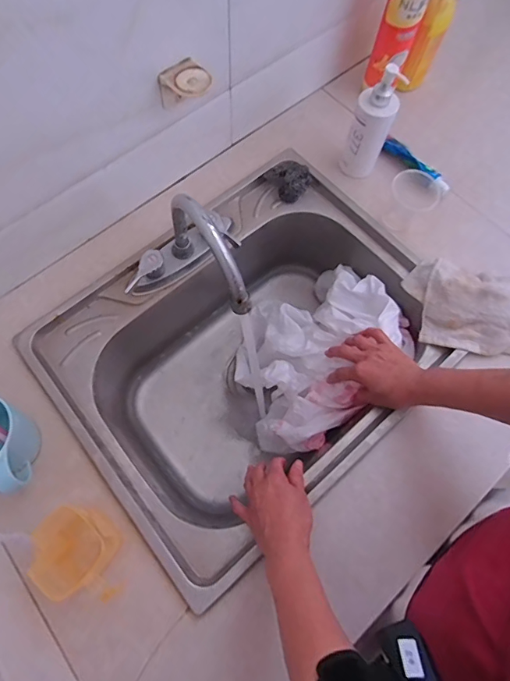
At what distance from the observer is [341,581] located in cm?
52.6

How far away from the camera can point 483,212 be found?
701 millimetres

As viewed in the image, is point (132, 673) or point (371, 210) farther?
point (371, 210)

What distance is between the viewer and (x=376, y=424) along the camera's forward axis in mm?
578

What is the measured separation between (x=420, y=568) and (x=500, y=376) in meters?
0.242

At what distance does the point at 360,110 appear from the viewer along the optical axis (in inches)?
23.74

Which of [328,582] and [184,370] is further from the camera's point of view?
[184,370]

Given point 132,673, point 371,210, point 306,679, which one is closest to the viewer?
point 306,679

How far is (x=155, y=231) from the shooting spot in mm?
650

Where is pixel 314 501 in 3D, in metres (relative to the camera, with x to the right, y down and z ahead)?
(0.069, 0.187, 0.546)

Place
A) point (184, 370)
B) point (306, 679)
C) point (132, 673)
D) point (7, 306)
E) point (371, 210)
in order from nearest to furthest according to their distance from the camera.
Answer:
point (306, 679) < point (132, 673) < point (7, 306) < point (371, 210) < point (184, 370)

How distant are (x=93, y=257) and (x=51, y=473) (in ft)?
0.993

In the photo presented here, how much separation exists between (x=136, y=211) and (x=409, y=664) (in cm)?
61.2

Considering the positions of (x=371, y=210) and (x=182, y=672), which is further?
(x=371, y=210)

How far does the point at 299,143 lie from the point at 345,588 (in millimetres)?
645

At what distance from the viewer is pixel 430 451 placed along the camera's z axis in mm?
588

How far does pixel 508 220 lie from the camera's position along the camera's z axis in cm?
70.5

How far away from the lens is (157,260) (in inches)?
23.28

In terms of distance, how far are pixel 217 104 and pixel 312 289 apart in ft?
1.201

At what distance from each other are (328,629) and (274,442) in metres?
0.332

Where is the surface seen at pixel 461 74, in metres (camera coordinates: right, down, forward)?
(0.385, -0.499, 0.805)

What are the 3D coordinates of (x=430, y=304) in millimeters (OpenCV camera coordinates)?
(245, -53, 633)

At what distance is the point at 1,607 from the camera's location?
44.4cm
